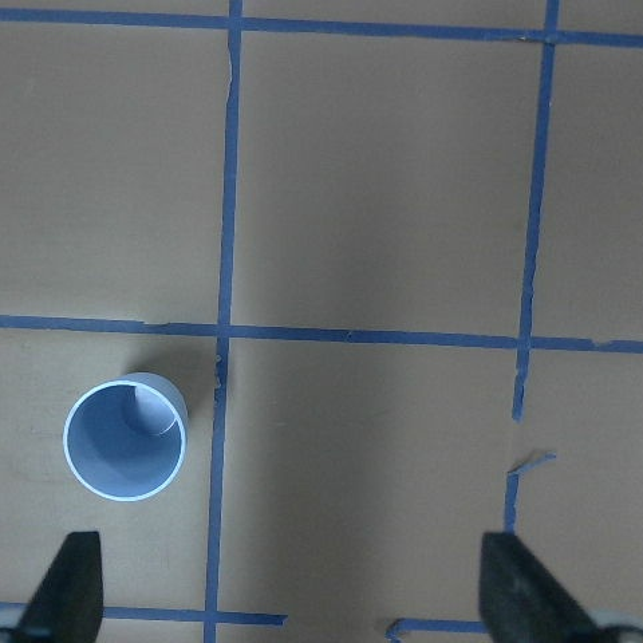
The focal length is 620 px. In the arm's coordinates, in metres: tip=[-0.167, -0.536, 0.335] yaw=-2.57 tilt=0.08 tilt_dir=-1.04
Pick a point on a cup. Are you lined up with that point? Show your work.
Cup: pixel (125, 427)
Where the gripper would land: (255, 382)
Error right in the image ≈ -0.105 m
Error up in the image ≈ -0.034 m
Image right, in the arm's axes = (cos(yaw), sin(yaw)) = (cos(-2.57), sin(-2.57)) = (-0.841, -0.541)
Image up, in the arm's axes = (-sin(yaw), cos(yaw)) = (0.541, -0.841)
Move = error right · image right + error up · image up = -0.105 · (-0.841, -0.541) + (-0.034) · (0.541, -0.841) = (0.070, 0.085) m
New position = tip + move = (-0.167, -0.536) + (0.070, 0.085) = (-0.097, -0.451) m
Distance to move = √(0.070² + 0.085²) = 0.110 m
Lined up (within 0.02 m)? 0.110 ≥ 0.02, so no
